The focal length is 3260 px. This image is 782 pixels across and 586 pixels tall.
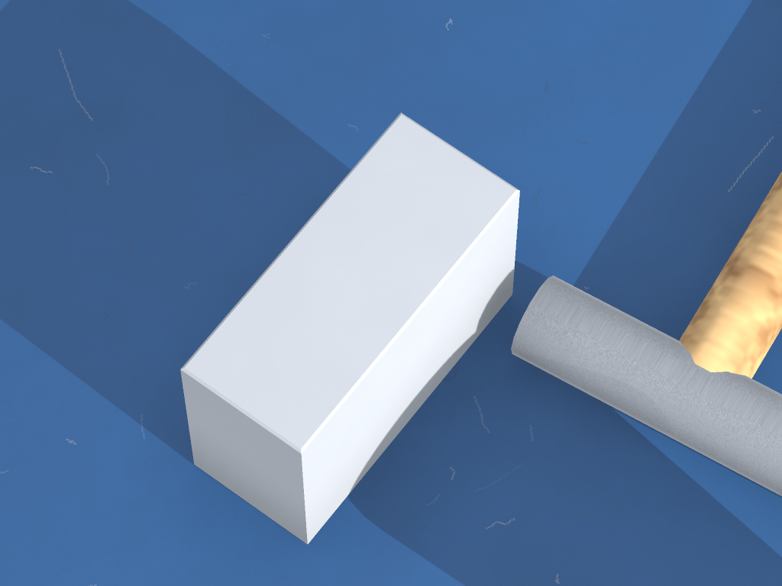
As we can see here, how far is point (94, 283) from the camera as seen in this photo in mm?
1013

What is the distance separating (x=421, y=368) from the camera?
3.177 ft

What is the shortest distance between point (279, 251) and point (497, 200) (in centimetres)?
9.9

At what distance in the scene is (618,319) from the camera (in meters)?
0.980

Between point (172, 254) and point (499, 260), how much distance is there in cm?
11.0

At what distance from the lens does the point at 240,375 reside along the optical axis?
0.922 meters

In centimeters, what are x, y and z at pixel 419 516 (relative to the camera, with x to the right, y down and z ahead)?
(0.9, 6.7, 97.9)

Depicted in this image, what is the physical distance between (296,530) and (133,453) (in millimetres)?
57

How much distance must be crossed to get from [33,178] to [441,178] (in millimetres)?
151

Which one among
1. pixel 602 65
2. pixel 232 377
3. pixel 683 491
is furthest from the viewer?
pixel 602 65

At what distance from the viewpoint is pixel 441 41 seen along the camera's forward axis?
1.051m

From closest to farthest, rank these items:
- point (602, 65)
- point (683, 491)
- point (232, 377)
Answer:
1. point (232, 377)
2. point (683, 491)
3. point (602, 65)

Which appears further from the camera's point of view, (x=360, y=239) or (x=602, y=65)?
(x=602, y=65)

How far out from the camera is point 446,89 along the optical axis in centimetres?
104.3

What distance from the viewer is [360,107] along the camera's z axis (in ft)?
3.413

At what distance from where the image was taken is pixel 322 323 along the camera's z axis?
929 millimetres

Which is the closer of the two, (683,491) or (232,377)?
(232,377)

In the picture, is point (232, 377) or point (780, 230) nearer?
point (232, 377)

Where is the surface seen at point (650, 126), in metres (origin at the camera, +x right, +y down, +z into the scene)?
(0.082, -0.053, 1.037)

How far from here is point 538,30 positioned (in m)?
1.053

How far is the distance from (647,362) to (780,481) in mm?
53

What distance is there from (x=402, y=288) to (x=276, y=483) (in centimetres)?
6.9

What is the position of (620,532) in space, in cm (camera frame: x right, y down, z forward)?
(6.9, 7.2, 97.7)
